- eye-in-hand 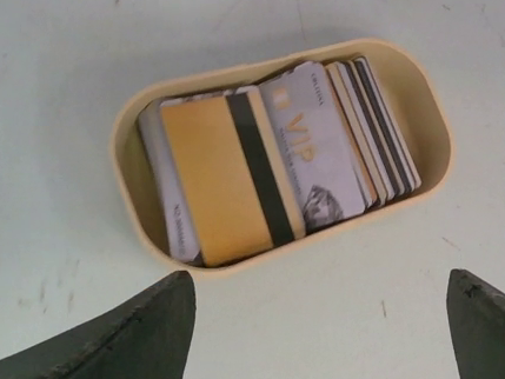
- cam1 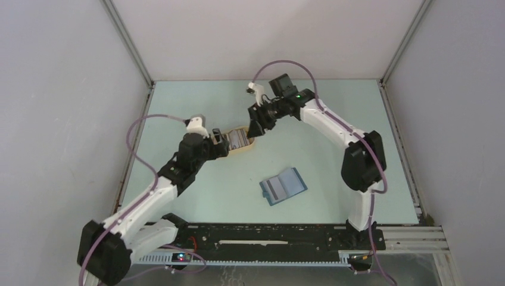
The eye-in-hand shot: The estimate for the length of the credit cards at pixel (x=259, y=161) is 14.0 cm.
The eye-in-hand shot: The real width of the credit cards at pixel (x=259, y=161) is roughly 9.1 cm.
